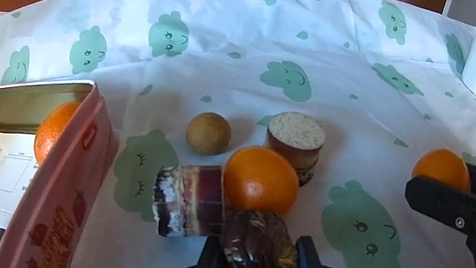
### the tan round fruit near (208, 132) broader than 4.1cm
no

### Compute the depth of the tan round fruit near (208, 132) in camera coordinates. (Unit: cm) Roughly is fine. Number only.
17

